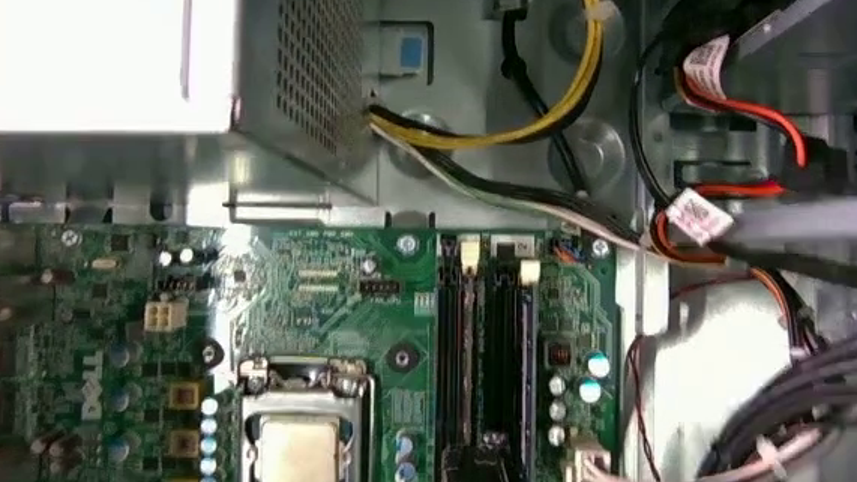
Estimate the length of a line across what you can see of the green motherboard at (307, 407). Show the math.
Physical size ≈ 23.5 cm
Endpoints: (14, 407), (617, 407)
Size in pixels = 617 - 14 = 603 px
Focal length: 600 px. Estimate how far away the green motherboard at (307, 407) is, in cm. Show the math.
Depth = focal length * physical size / size in pixels = 600 * 23.5 / 603 = 23.4 cm
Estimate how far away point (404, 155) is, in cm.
23.9
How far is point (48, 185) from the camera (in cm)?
17.8
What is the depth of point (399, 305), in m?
0.23
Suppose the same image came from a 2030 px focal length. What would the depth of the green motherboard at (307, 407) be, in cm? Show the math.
Depth = focal length * physical size / size in pixels = 2030 * 23.5 / 603 = 79.1 cm
